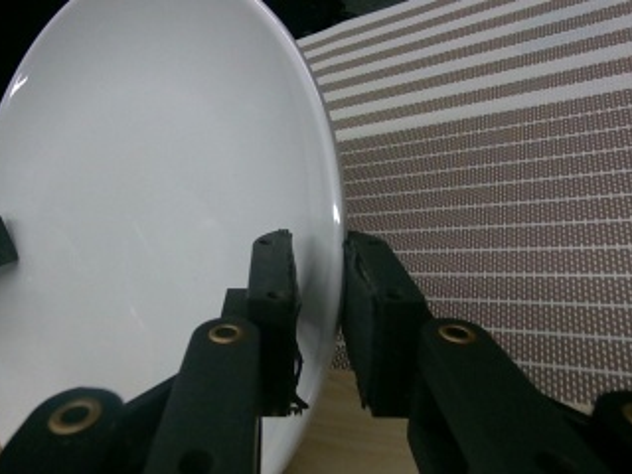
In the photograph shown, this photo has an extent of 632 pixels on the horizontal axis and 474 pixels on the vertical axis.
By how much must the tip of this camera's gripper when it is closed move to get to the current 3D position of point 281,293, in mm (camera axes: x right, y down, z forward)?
(-5, 4, -37)

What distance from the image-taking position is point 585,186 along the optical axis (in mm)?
200

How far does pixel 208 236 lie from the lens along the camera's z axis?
16.2 cm

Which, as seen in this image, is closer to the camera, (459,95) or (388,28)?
(459,95)

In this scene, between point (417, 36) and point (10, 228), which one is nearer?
point (10, 228)

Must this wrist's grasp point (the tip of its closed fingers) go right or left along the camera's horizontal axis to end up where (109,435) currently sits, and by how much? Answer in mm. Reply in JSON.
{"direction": "left", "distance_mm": 25}

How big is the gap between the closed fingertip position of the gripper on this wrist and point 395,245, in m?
0.12

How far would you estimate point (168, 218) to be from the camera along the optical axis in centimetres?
17.1

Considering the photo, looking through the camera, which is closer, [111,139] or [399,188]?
[111,139]

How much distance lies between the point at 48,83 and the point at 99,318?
11.0cm

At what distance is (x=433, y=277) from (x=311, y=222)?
11.4 cm

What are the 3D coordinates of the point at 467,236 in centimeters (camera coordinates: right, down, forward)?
(7.2, 0.0, 21.2)

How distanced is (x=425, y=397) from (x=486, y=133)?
0.663ft

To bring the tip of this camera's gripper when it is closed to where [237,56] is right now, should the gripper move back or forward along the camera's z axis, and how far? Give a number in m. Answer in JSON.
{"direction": "forward", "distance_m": 0.034}

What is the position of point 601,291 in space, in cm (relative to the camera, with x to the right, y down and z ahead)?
(10.9, 2.1, 17.5)

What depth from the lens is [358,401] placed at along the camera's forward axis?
0.19m

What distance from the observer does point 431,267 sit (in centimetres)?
21.1

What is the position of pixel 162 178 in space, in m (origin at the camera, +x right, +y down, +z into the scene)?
(-0.064, -0.024, 0.173)

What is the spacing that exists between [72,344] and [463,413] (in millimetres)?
180

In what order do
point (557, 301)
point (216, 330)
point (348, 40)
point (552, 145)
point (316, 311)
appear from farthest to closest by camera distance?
point (348, 40) > point (552, 145) > point (557, 301) > point (316, 311) > point (216, 330)

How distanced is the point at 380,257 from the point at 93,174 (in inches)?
6.02

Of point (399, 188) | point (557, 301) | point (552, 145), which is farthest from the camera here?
point (399, 188)

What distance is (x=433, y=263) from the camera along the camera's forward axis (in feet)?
0.70

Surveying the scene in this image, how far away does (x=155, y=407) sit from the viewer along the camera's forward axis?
62mm

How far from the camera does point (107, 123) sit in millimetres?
183

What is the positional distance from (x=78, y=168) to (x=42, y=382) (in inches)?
3.80

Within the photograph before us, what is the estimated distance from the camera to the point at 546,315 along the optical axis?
17.8cm
